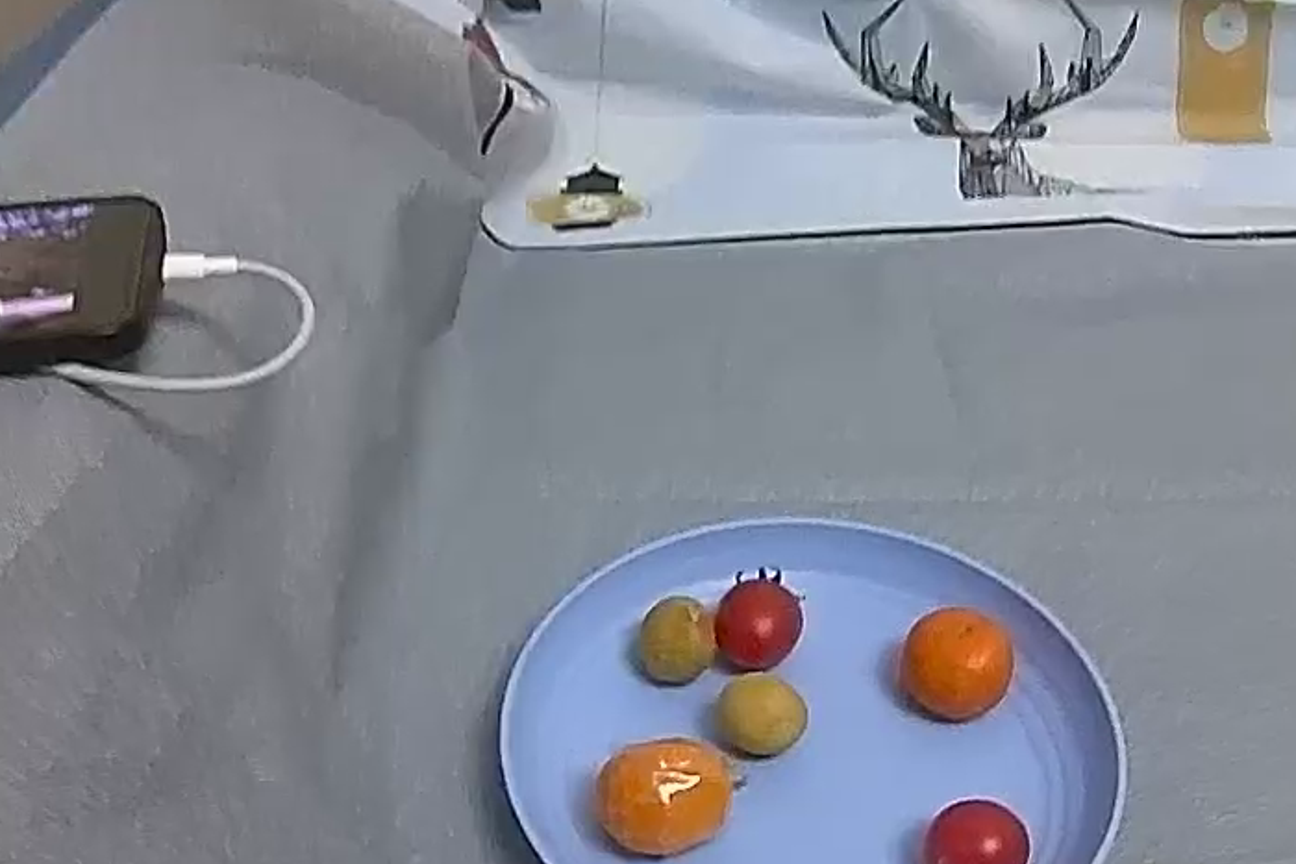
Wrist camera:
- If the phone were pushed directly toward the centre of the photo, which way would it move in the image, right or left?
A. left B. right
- B
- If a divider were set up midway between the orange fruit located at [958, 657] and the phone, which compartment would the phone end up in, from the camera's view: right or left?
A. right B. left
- B
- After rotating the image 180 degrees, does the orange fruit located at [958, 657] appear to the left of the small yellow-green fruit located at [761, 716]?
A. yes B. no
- A
